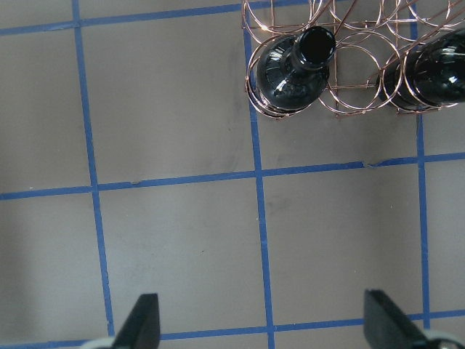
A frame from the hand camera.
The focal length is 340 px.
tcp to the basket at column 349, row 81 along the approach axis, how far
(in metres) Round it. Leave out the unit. 0.33
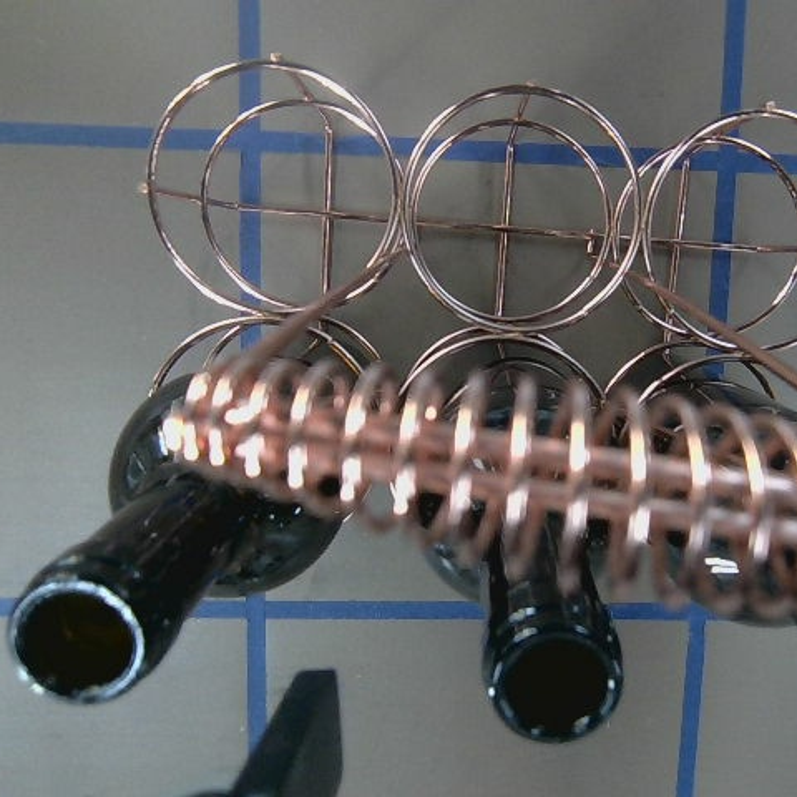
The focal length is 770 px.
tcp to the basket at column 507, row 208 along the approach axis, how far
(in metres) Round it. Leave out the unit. 0.23
